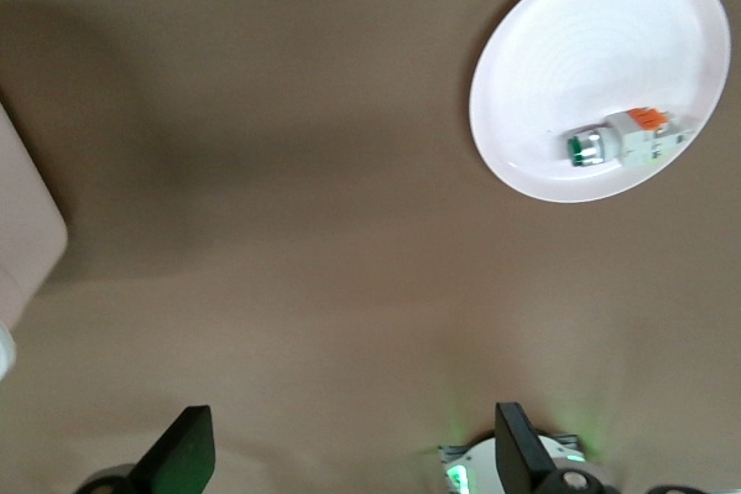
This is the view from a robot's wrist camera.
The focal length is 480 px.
Looking at this wrist-camera photo, should the end effector go up or down to be pointed right at the pink plate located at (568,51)?
Up
Looking at this wrist-camera photo, should the end effector go up or down to be pointed right at the small white-and-green switch?
Up
Left or right of the gripper: the pink plate?
Right
Estimate how far the small white-and-green switch sits to the left or right of the gripper tips. No need to be exact.
Right: 0.19 m
How far ahead along the tool axis is the pink plate from the TCP? No need to be exact.
0.20 m
